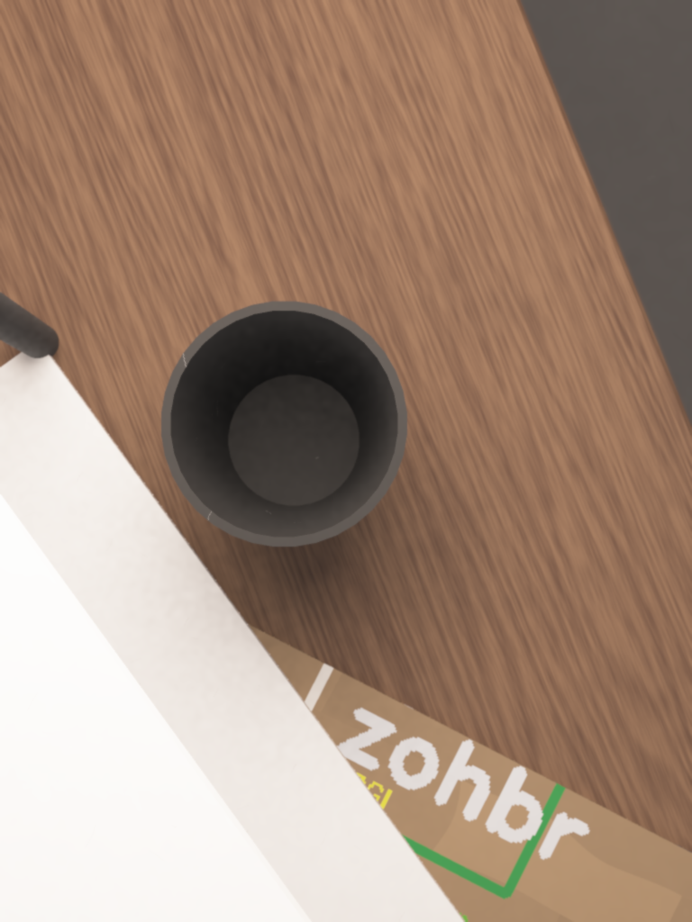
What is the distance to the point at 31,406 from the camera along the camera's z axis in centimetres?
62.3

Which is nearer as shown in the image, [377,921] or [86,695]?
[86,695]

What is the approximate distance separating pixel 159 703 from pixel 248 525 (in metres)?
0.10

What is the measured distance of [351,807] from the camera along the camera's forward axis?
616 millimetres

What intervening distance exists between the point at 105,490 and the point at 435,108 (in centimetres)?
18.7

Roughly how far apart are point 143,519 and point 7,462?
0.176 feet

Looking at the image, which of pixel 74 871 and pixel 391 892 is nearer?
pixel 74 871

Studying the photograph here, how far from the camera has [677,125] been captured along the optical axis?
4.887 feet

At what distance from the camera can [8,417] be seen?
62.3 centimetres

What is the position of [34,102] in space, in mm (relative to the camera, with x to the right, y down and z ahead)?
(-116, -134, 638)

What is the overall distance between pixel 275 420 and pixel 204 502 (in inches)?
3.84

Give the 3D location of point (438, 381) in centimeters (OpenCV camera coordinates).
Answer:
(3.4, -2.9, 63.3)

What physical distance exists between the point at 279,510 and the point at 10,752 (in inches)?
11.45

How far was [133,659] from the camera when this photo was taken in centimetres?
61.9

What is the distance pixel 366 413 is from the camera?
1.971ft

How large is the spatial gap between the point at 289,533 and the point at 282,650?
95mm

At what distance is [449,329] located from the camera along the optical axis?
2.078 feet

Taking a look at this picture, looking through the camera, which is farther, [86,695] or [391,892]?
[391,892]

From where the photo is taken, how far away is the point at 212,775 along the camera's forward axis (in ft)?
2.02

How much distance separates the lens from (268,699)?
618mm

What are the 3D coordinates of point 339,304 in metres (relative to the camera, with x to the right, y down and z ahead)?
(-0.002, -0.058, 0.634)
